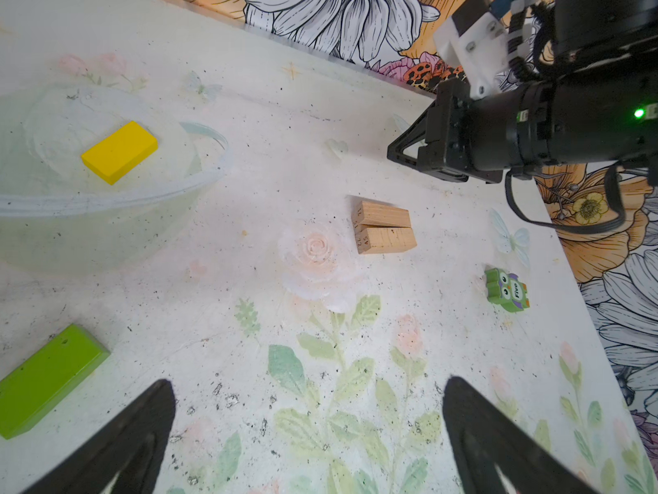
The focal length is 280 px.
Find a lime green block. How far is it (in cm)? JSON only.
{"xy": [39, 383], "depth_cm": 18.1}
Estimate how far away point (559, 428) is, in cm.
39.4
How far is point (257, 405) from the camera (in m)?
0.253
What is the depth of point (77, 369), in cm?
19.1
